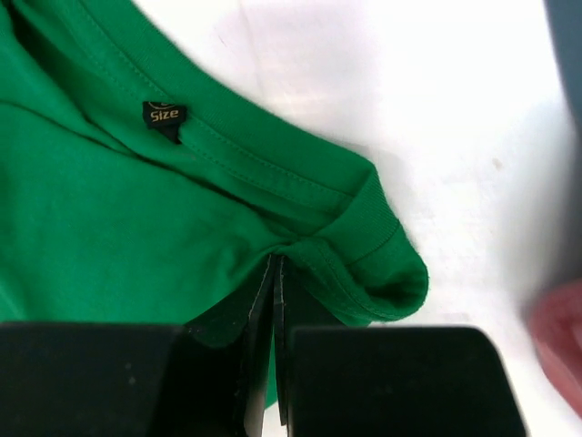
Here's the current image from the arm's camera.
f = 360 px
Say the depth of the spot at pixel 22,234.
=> 15.0 cm
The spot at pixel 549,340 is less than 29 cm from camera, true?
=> yes
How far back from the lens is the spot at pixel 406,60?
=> 11.8 cm
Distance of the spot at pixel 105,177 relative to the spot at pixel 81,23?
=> 5.2 cm
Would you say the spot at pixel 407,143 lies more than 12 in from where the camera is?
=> no
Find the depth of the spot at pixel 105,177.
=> 13.6 cm
